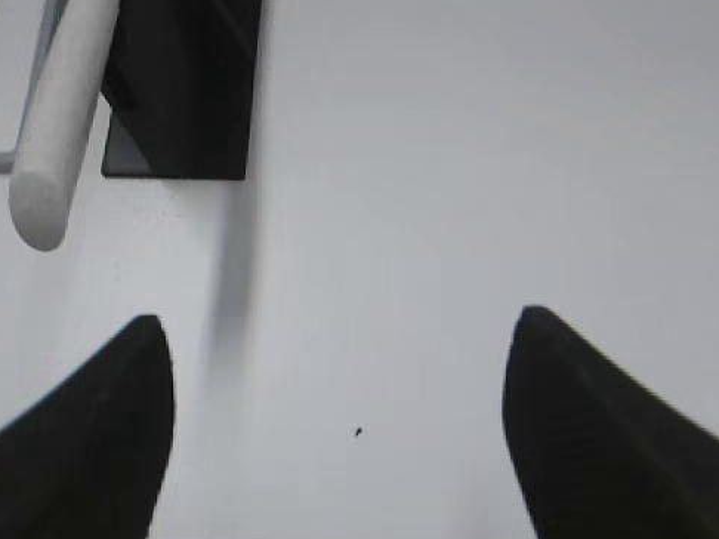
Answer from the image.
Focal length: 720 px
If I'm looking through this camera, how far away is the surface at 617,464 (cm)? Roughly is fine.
8 cm or so.

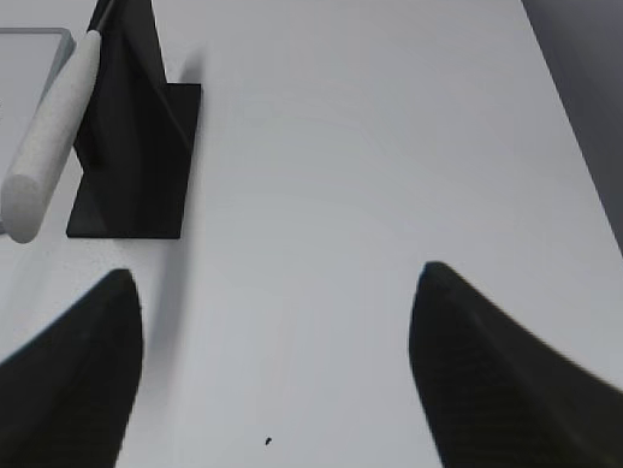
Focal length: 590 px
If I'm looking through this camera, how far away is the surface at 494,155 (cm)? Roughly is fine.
46 cm or so.

